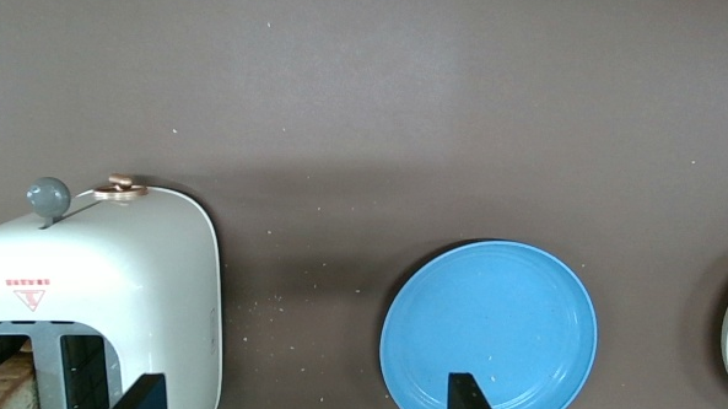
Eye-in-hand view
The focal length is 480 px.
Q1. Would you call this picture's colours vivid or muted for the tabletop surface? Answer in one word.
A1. Muted

Q2. how much to move the arm left or right and up or down so it lines up with the toaster at <28, 292>
Tell me briefly.
A2. 16.1 centimeters left and 0.4 centimeters up, roughly.

Q3. Compute the distance along the gripper's forward axis from the finger tips to the toaster at <28, 292>. Tell me briefly.
A3. Close to 9.7 centimeters.

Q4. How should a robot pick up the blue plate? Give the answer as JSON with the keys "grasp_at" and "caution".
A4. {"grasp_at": "the raised rim", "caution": "keep it level so the crumbs don't spill"}

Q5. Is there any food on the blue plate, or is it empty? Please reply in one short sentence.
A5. The blue plate is empty apart from a few tiny crumbs.

